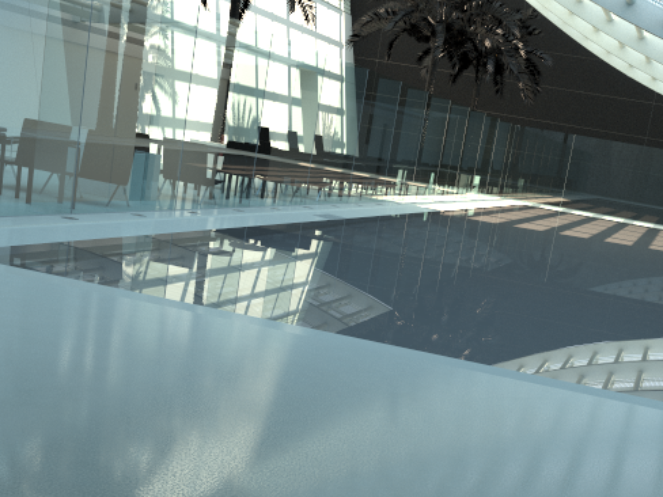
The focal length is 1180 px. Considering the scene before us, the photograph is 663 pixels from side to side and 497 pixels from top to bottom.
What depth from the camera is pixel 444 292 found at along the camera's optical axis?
40.7ft

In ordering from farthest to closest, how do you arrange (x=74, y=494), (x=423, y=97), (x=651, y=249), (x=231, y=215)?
1. (x=423, y=97)
2. (x=651, y=249)
3. (x=231, y=215)
4. (x=74, y=494)

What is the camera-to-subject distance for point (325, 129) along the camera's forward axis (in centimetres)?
2226

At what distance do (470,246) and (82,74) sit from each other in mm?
7827

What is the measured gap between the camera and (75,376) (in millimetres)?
5943

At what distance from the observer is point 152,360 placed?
6.62 m

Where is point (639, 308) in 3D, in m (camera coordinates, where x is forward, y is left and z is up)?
(13.95, -3.63, -0.71)

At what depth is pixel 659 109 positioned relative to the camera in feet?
145

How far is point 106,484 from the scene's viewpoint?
4.33m

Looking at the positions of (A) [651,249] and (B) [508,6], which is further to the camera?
(B) [508,6]

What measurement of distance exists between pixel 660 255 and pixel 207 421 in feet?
69.9

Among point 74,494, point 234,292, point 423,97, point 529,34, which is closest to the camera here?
point 74,494

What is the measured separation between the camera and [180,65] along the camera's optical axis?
1585 cm

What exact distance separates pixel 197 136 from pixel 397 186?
12.2 metres

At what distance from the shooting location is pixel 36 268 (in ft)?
31.5

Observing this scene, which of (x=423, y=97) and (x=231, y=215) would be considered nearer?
(x=231, y=215)

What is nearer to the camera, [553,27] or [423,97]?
[423,97]

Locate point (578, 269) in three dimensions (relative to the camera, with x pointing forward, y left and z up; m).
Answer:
(18.20, -3.77, -0.33)

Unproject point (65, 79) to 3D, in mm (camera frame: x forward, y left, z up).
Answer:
(13160, 2811, 1749)

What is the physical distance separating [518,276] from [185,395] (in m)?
10.1

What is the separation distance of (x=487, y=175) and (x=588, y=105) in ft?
22.6

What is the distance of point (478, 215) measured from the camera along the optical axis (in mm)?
29766

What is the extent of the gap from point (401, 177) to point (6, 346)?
22636 mm
